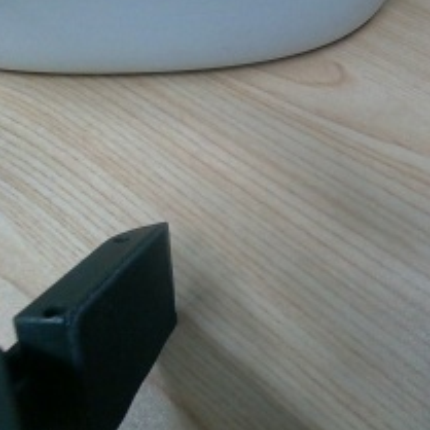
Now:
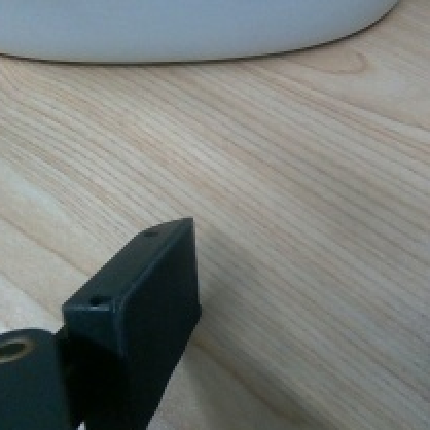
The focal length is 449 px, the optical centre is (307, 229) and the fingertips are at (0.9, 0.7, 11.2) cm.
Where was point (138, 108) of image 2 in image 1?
[103, 121]
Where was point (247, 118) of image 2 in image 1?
[217, 133]
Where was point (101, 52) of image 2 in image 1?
[65, 63]
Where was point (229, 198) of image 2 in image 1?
[195, 219]
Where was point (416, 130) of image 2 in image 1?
[394, 148]
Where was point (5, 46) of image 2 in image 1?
out of view
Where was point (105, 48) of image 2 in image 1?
[69, 59]
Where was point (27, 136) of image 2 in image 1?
out of view
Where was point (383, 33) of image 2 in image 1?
[363, 42]
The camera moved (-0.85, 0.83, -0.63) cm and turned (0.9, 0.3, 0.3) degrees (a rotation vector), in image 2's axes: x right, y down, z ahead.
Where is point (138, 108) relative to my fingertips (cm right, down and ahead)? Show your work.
Match in image 1: (103, 121)
Lens distortion: small
Without the rotation = (103, 121) rotated by (-0.9, -0.3, -0.3) degrees = (100, 129)
Shift in x = 100 − 138 = -38 px
Pixels from centre = 100 − 307 = -207 px
Depth = (focal length × move right − pixels from centre × move ahead) ÷ shift = (449 × (-0.85) − (-207) × (-0.63)) ÷ (-38) = (-381.65 − 130.41) ÷ (-38) = -512.06 ÷ (-38) = 13.5 cm
Right of the camera = (x − centre x) × depth ÷ focal length = (138 − 307) × 13.5 ÷ 449 = -5.1 cm
Down from the camera = (y − centre y) × depth ÷ focal length = (108 − 229) × 13.5 ÷ 449 = -3.6 cm
Offset = (right, down, depth) − fingertips = (-5.1, -3.6, 13.5) − (0.9, 0.7, 11.2) = (-6.0, -4.3, 2.3) cm
Is that point where the fingertips would close? no
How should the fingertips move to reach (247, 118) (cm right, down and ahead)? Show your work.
Match in image 1: (217, 133)
Lens distortion: small
Without the rotation = (217, 133) rotated by (-0.9, -0.3, -0.3) degrees = (214, 141)
Shift in x = 214 − 247 = -33 px
Pixels from centre = 214 − 307 = -93 px
Depth = (focal length × move right − pixels from centre × move ahead) ÷ shift = (449 × (-0.85) − (-93) × (-0.63)) ÷ (-33) = (-381.65 − 58.59) ÷ (-33) = -440.24 ÷ (-33) = 13.3 cm
Right of the camera = (x − centre x) × depth ÷ focal length = (247 − 307) × 13.3 ÷ 449 = -1.8 cm
Down from the camera = (y − centre y) × depth ÷ focal length = (118 − 229) × 13.3 ÷ 449 = -3.3 cm
Offset = (right, down, depth) − fingertips = (-1.8, -3.3, 13.3) − (0.9, 0.7, 11.2) = (-2.7, -4.0, 2.1) cm
Is that point where the fingertips would close? no
